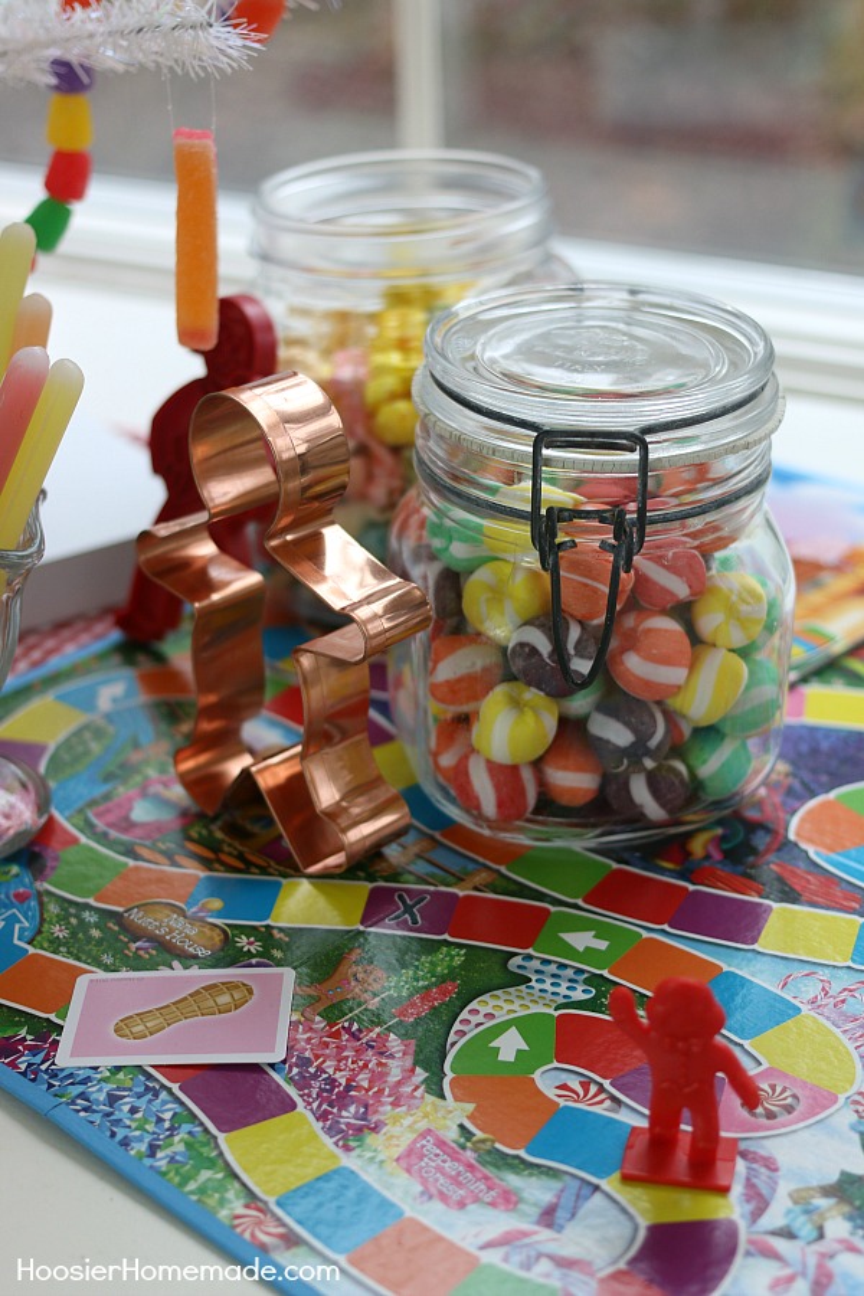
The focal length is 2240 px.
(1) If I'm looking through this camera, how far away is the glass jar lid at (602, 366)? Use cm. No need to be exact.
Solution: 47
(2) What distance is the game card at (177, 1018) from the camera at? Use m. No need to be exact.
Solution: 0.44
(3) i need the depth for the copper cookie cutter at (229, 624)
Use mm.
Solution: 507
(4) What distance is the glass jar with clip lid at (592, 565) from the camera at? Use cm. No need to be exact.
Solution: 46
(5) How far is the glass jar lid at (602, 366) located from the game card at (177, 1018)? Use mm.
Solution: 162
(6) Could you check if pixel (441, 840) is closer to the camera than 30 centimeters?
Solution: no
